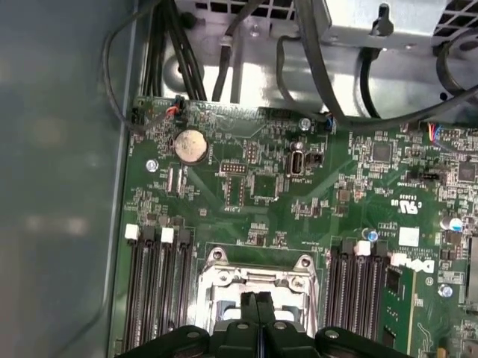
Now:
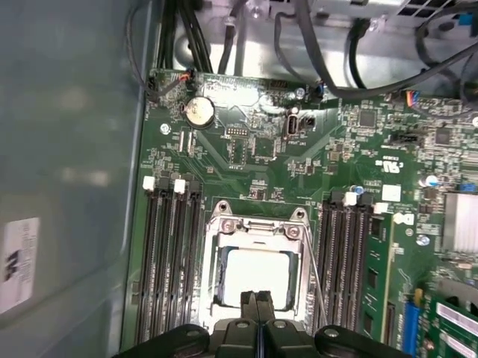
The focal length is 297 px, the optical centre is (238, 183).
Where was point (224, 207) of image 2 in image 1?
[219, 255]
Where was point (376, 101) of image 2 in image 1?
[392, 132]
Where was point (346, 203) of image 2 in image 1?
[358, 253]
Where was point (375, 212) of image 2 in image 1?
[392, 263]
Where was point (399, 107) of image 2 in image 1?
[417, 139]
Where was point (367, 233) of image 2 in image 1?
[382, 284]
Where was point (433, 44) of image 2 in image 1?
[454, 66]
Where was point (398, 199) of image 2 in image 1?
[416, 244]
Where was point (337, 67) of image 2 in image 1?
[346, 92]
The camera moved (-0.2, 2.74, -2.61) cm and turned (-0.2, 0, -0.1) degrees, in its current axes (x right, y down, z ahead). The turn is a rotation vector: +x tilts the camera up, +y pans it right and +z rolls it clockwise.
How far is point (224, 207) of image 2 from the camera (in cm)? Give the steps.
In image 1: (219, 255)
Lens distortion: small
Without the rotation = (219, 255) rotated by (0.2, 0, 0.1) degrees = (219, 254)
Parallax in y = 254 − 207 = 47 px
Pixels from centre = 254 − 183 = 71 px
Depth = (focal length × move down − pixels from centre × move ahead) / parallax = (297 × 2.74 − 71 × (-2.61)) / 47 = (813.78 − (-185.31)) / 47 = 999.09 / 47 = 21.3 cm
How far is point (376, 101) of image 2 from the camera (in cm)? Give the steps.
In image 1: (392, 132)
Lens distortion: small
Without the rotation = (392, 132) rotated by (0.2, 0, 0.1) degrees = (392, 131)
Parallax in y = 131 − 101 = 30 px
Pixels from centre = 131 − 183 = -52 px
Depth = (focal length × move down − pixels from centre × move ahead) / parallax = (297 × 2.74 − (-52) × (-2.61)) / 30 = (813.78 − 135.72) / 30 = 678.06 / 30 = 22.6 cm
